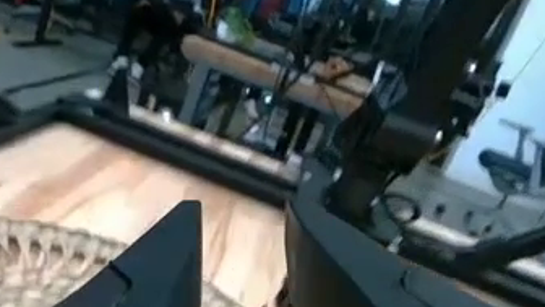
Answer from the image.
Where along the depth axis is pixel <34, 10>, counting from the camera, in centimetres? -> 391.9 centimetres
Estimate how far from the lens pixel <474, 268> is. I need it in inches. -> 24.5 inches
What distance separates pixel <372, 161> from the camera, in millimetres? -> 606 millimetres
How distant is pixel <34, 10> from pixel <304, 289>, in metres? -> 4.419 metres
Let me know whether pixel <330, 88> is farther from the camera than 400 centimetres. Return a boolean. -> false
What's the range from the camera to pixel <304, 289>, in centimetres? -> 9.4 centimetres
